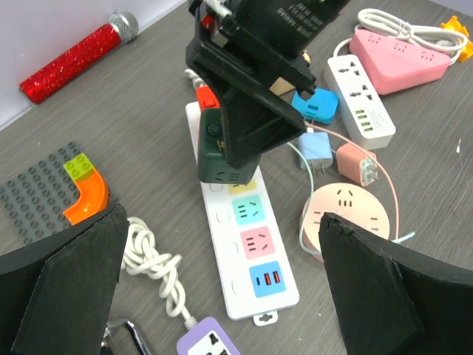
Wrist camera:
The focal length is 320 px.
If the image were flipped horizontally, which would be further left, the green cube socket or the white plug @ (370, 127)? The white plug.
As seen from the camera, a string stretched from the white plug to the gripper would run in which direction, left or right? Left.
